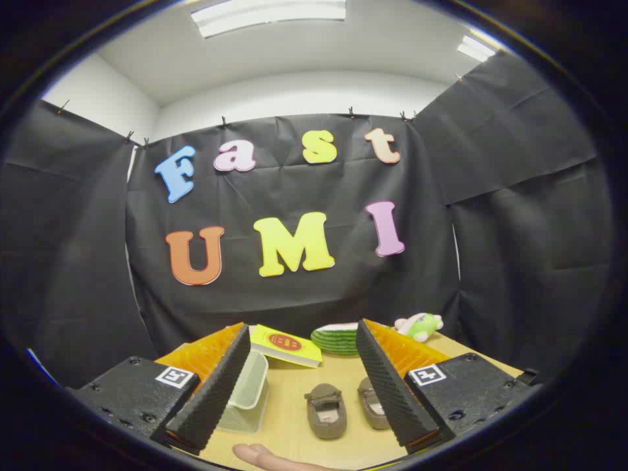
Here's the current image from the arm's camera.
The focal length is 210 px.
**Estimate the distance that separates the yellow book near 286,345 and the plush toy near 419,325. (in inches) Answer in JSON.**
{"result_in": 18.7}

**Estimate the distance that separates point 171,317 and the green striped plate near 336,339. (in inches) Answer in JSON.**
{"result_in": 34.3}

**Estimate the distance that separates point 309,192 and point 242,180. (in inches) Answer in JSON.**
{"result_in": 14.3}

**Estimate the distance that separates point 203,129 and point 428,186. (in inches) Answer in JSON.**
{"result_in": 57.2}

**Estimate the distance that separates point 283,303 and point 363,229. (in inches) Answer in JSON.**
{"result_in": 21.5}

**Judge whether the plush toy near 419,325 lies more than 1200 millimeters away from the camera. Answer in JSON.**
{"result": false}

